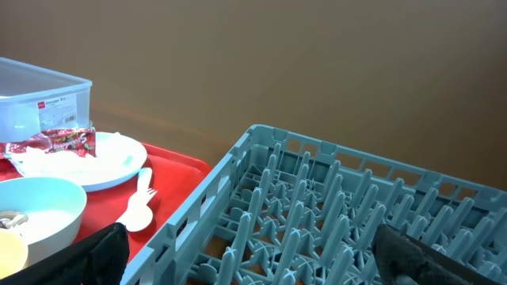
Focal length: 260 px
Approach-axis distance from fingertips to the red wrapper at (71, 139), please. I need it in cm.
30.0cm

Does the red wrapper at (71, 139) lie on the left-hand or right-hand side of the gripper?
left

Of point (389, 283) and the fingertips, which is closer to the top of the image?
the fingertips

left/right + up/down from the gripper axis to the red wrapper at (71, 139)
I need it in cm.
29.0cm left / 9.6cm down

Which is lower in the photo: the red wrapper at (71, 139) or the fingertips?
the fingertips

